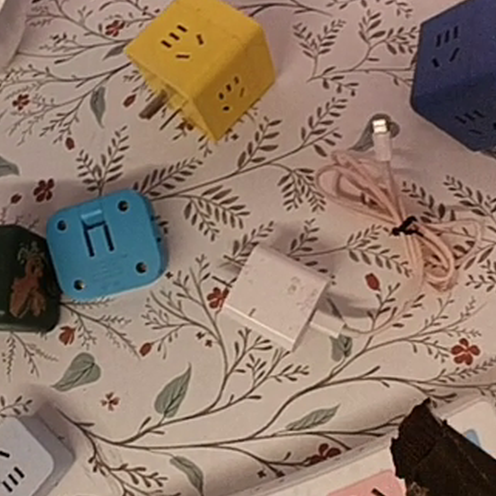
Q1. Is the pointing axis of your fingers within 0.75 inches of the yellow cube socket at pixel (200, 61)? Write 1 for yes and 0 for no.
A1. 0

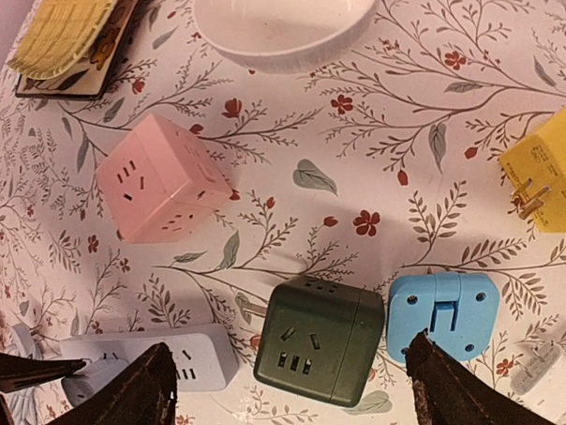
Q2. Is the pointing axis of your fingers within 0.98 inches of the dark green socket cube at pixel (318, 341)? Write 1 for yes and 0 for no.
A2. 0

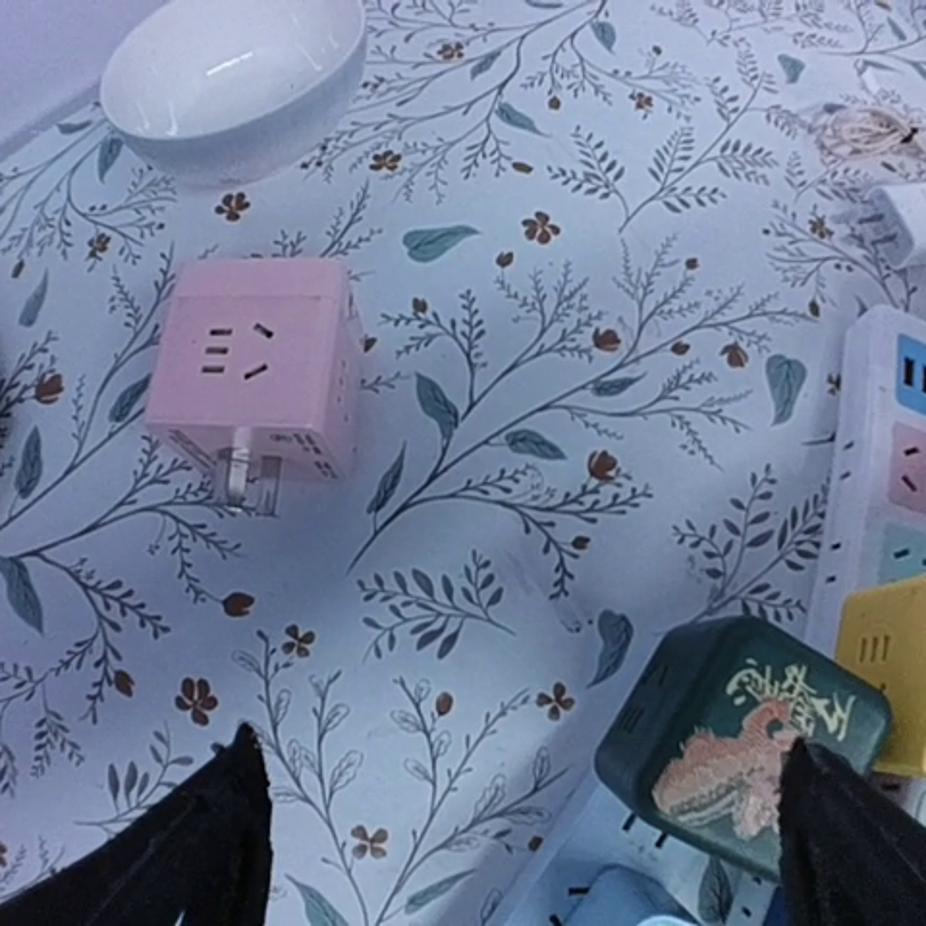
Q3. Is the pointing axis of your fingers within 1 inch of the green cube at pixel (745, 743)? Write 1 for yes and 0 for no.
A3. 0

